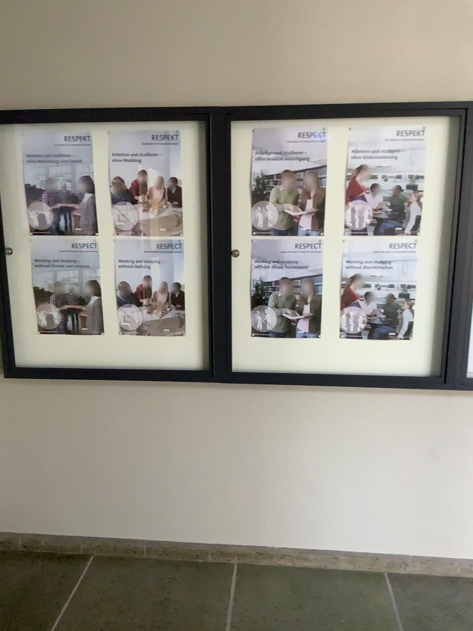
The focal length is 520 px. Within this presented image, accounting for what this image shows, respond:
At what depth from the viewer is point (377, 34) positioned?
6.49 feet

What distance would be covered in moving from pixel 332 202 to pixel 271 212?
25cm

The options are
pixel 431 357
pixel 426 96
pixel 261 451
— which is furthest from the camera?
pixel 261 451

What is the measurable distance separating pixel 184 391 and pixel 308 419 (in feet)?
1.83

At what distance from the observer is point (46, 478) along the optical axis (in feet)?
8.12

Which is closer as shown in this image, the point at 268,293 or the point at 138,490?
the point at 268,293

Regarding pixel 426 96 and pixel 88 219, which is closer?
pixel 426 96

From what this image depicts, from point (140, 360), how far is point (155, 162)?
2.80ft

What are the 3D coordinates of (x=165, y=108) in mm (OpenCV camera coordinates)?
(-282, -800, 2094)

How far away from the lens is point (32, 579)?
2299 millimetres

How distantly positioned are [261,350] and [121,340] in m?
0.62

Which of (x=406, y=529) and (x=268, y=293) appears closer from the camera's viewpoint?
(x=268, y=293)

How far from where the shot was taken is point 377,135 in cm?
205

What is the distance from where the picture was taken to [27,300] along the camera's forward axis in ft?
7.56

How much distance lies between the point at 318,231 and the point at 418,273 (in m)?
0.45

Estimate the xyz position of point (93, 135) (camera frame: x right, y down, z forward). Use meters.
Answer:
(-0.58, -0.71, 2.14)

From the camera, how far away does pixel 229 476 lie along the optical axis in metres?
2.39

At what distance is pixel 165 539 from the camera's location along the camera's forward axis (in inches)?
97.3

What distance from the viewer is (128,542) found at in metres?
2.48

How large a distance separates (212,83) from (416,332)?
131 cm

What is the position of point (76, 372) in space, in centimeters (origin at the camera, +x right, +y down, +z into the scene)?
(-71, 28, 233)

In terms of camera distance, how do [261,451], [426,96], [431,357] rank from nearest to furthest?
[426,96], [431,357], [261,451]

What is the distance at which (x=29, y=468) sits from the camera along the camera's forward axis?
97.4 inches
